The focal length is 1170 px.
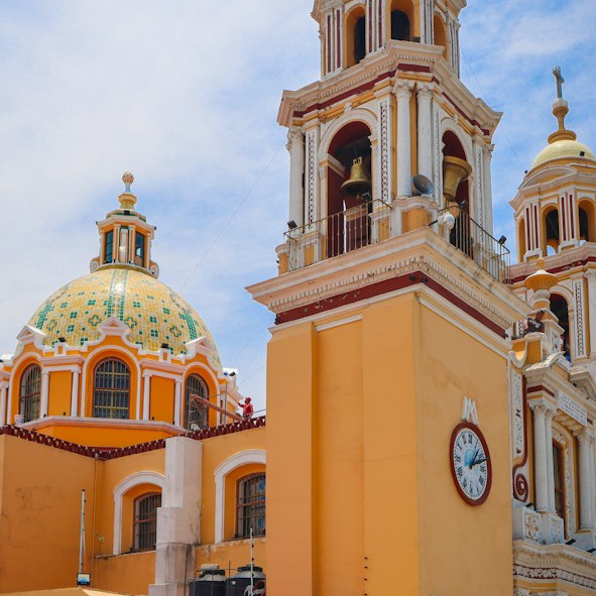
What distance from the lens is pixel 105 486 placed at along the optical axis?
24674mm

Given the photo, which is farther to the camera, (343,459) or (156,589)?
(156,589)

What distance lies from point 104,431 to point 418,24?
12882mm

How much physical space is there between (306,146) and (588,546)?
32.0ft

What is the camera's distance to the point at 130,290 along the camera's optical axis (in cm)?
3124

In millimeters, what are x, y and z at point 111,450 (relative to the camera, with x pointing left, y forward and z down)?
(3997, 24990, 3263)

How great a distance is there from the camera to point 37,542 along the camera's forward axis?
74.6 ft

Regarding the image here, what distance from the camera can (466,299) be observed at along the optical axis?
64.1 feet

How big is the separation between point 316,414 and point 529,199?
13.2 metres

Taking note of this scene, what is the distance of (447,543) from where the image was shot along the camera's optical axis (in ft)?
57.9

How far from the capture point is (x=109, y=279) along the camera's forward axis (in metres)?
31.6

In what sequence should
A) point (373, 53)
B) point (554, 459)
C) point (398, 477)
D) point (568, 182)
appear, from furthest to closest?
point (568, 182) → point (554, 459) → point (373, 53) → point (398, 477)

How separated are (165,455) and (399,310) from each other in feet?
24.6

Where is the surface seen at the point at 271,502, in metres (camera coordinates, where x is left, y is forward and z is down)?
(0.42, 18.56, 3.23)

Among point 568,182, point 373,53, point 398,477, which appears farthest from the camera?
point 568,182

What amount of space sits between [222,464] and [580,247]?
35.3ft

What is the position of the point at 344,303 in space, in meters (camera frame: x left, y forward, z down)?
(-0.74, 18.83, 0.08)

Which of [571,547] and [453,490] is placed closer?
[453,490]

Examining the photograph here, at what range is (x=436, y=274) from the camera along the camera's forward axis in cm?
1859

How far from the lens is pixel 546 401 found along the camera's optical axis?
22625mm

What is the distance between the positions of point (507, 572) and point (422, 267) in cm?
551

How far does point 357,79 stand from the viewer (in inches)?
810

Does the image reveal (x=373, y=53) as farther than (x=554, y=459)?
No
